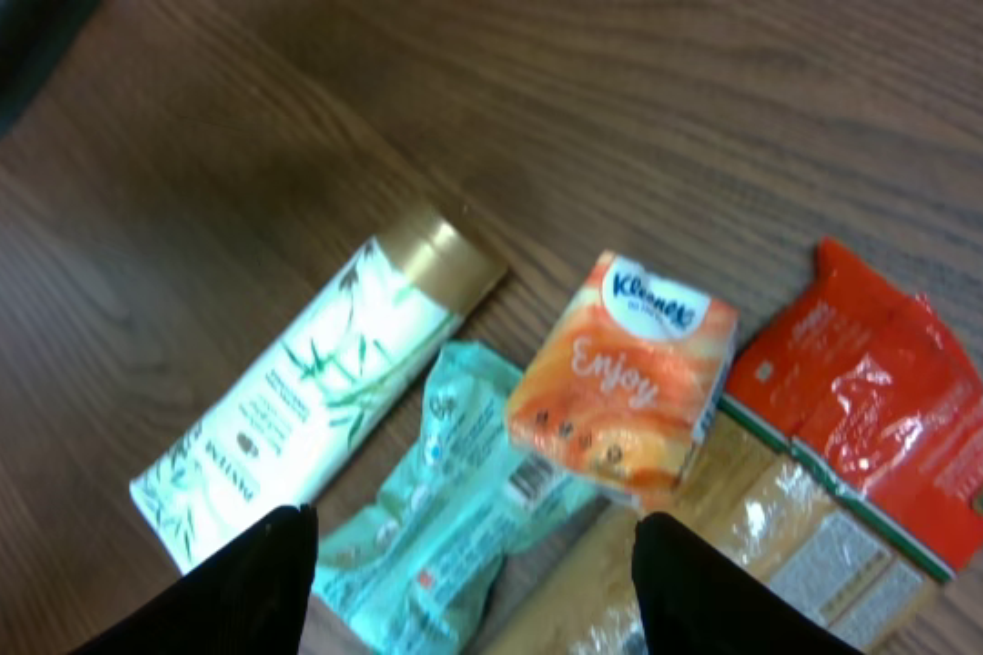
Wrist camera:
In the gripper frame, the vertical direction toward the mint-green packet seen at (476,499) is down.
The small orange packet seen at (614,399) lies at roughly 18.9 cm from the camera.
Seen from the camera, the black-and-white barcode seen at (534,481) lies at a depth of 21.0 cm.
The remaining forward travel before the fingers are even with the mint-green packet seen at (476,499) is 9.5 cm.
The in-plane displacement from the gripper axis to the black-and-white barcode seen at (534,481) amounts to 2.1 cm to the right and 6.7 cm down.
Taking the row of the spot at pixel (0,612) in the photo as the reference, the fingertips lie above it.
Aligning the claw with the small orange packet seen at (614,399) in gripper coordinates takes 4.5 cm to the right and 2.9 cm down.
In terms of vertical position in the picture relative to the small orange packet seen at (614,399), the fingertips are further down.
